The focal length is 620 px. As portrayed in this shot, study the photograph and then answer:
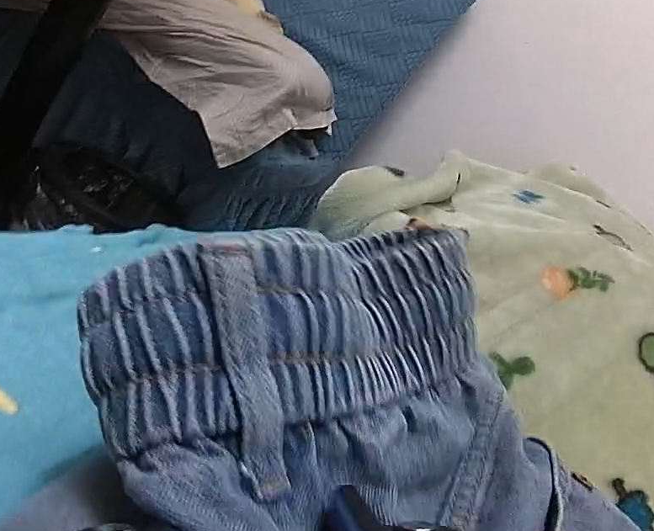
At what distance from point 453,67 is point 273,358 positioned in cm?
108.7

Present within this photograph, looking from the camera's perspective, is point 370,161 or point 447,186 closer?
point 447,186

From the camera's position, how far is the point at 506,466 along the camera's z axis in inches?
6.84

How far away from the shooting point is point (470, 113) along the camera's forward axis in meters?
1.104

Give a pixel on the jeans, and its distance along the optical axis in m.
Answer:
[290,389], 0.128 m

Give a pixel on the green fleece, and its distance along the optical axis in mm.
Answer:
[644, 347], 529 mm

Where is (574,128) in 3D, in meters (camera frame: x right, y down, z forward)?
(0.436, -0.249, 1.036)

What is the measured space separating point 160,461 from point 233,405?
19 mm

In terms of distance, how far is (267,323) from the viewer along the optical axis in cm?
13.0

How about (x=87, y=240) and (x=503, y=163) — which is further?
(x=503, y=163)

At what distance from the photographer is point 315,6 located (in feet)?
3.597

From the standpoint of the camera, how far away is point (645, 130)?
0.991 meters

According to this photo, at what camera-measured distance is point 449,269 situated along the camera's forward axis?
0.172 meters

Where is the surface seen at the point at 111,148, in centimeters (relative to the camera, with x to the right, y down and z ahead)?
(-30.0, -17.1, 84.8)

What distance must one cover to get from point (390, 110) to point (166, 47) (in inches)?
20.00

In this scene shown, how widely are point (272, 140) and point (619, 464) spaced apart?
1.880ft

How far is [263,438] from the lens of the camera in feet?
0.396

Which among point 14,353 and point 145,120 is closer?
point 14,353

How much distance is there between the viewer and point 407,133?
45.21 inches
